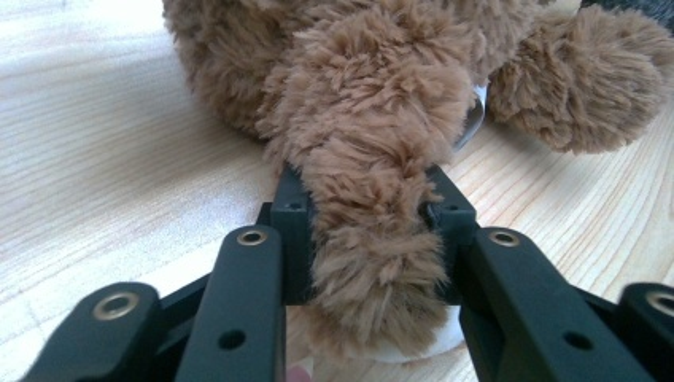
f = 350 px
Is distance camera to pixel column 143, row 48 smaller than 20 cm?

Yep.

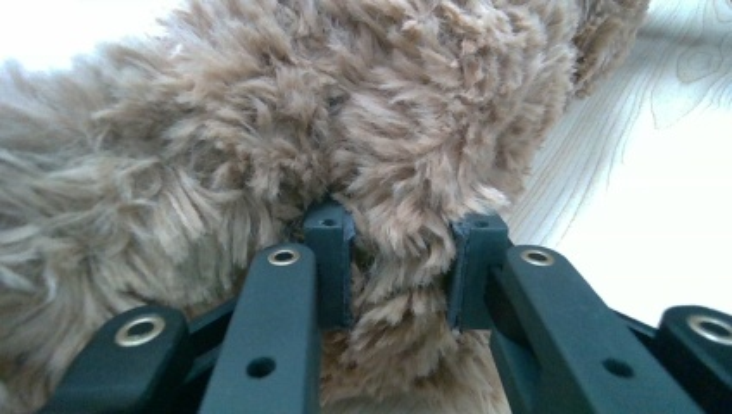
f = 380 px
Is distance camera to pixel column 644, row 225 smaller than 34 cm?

Yep.

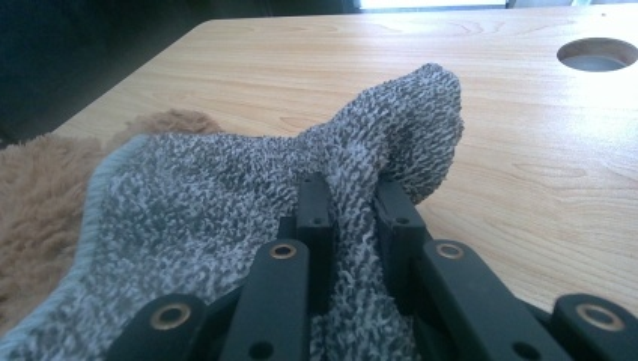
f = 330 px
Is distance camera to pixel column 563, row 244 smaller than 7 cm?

Nope.

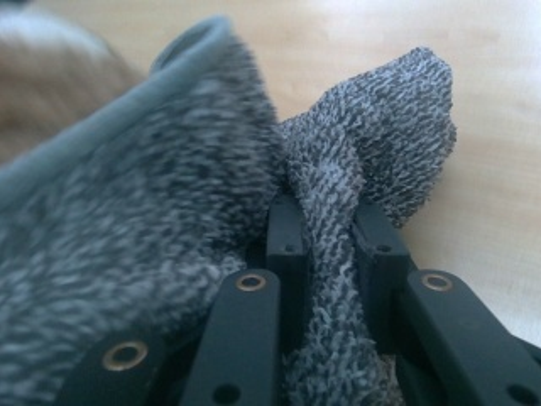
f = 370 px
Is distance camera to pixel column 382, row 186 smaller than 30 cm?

Yep.

